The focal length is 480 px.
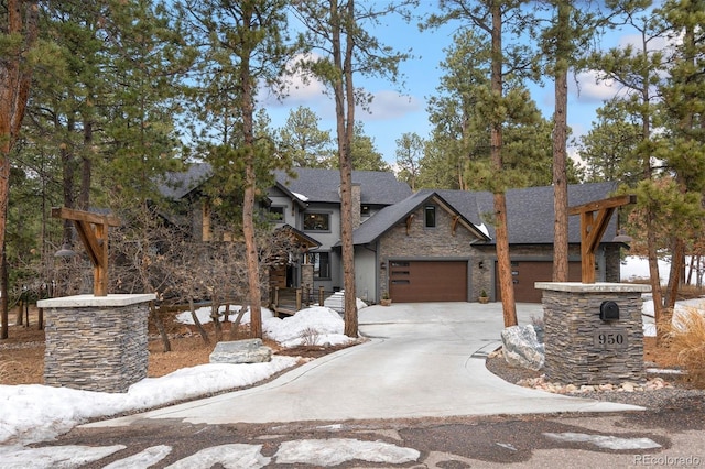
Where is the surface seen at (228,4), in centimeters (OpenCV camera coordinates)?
(-305, -565, 1174)

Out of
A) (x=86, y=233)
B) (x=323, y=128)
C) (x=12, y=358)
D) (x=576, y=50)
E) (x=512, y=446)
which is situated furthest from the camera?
(x=323, y=128)

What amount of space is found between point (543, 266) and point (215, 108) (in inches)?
635

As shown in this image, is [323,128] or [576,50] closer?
[576,50]

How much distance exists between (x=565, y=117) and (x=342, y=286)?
16.4m

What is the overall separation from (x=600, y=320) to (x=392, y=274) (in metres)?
14.8

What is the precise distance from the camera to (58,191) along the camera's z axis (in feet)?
65.4

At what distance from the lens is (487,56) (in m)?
10.9

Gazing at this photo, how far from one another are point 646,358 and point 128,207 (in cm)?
1337

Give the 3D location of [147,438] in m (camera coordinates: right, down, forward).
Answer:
(-2.36, 2.34, 5.48)

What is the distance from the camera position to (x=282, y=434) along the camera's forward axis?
5.54m

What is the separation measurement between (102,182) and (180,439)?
13.4m

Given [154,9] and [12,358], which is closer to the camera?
[154,9]

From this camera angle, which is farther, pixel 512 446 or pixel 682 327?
pixel 682 327

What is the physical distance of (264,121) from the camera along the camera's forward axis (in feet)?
55.5

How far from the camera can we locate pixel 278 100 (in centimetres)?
1311

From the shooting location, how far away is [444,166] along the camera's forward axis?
131ft

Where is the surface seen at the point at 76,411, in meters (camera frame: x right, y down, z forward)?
(-3.69, 2.36, 6.38)

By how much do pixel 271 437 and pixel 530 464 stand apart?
277cm

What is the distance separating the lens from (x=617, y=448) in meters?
4.90

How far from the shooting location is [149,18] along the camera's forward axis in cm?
1089

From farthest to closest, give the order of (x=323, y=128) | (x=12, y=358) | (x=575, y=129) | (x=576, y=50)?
(x=323, y=128)
(x=575, y=129)
(x=12, y=358)
(x=576, y=50)

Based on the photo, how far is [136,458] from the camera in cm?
486
